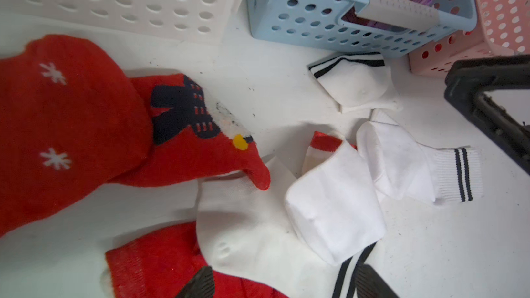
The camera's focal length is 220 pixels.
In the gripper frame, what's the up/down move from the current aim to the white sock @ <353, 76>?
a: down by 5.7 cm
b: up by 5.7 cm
b
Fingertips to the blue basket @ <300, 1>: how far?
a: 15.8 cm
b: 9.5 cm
a
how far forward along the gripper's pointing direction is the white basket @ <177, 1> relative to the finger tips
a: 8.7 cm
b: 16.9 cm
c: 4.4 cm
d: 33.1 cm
a
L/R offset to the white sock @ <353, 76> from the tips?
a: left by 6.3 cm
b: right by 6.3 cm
b
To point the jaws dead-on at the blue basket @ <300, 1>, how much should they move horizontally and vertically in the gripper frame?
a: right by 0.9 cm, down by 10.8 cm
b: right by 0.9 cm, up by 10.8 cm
b
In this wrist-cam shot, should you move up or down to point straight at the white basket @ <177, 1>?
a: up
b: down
a
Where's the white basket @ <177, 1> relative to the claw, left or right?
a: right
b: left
b
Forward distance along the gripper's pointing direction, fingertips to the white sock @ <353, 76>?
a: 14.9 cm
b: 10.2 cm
a
